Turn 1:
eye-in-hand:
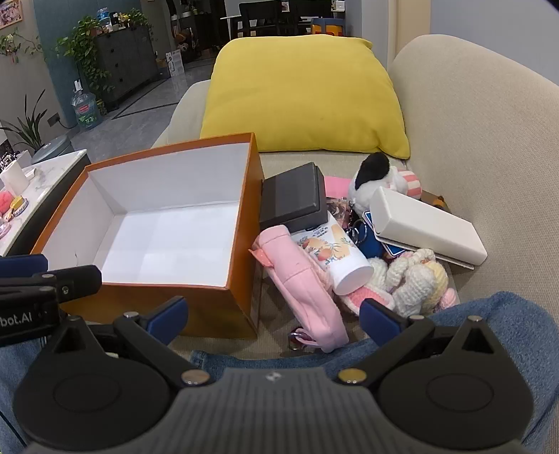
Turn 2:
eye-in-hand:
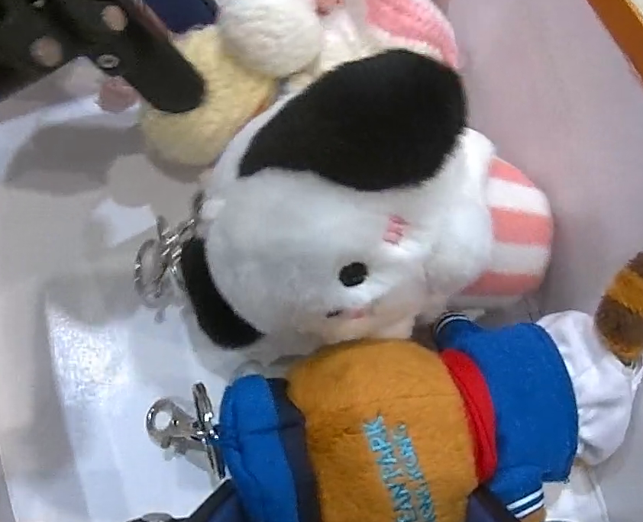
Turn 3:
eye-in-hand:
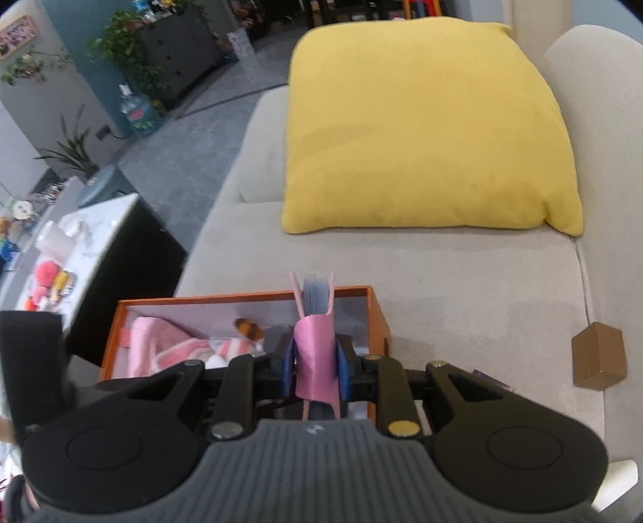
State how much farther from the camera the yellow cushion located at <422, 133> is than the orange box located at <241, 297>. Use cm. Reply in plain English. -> With the orange box located at <241, 297> set to zero depth, the yellow cushion located at <422, 133> sits at 7.2 centimetres.
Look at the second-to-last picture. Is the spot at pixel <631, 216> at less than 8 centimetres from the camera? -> No.
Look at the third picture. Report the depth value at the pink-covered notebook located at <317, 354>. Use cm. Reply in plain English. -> The pink-covered notebook located at <317, 354> has a depth from the camera of 11.4 centimetres.
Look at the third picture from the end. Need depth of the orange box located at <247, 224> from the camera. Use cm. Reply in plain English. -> Along the camera's viewing axis, the orange box located at <247, 224> is 25.2 centimetres out.
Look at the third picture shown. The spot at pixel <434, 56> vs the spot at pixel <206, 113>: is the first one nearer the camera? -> Yes.
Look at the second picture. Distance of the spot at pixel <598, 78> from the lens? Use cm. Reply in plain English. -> From the lens, the spot at pixel <598, 78> is about 16.1 centimetres away.
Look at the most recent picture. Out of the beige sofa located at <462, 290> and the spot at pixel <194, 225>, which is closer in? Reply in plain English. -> Of the beige sofa located at <462, 290> and the spot at pixel <194, 225>, nearest the camera position is the beige sofa located at <462, 290>.
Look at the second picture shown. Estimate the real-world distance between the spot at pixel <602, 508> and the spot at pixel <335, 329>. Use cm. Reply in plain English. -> The Euclidean distance from the spot at pixel <602, 508> to the spot at pixel <335, 329> measures 12.9 centimetres.
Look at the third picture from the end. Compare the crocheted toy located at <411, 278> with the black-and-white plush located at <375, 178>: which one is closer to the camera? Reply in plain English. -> Of the two, the crocheted toy located at <411, 278> and the black-and-white plush located at <375, 178>, the one nearest the camera is the crocheted toy.
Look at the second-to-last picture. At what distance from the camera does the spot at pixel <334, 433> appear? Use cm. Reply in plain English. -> In camera coordinates, the spot at pixel <334, 433> has a depth of 14.0 centimetres.
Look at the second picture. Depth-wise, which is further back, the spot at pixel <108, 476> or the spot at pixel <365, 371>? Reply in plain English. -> For the spot at pixel <108, 476> versus the spot at pixel <365, 371>, the deeper object is the spot at pixel <108, 476>.
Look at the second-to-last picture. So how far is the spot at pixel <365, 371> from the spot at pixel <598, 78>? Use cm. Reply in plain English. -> Measured point to point, the spot at pixel <365, 371> and the spot at pixel <598, 78> are 11.8 centimetres apart.
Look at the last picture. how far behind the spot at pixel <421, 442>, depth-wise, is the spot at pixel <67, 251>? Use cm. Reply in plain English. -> The front-to-back separation from the spot at pixel <421, 442> back to the spot at pixel <67, 251> is 59.9 centimetres.
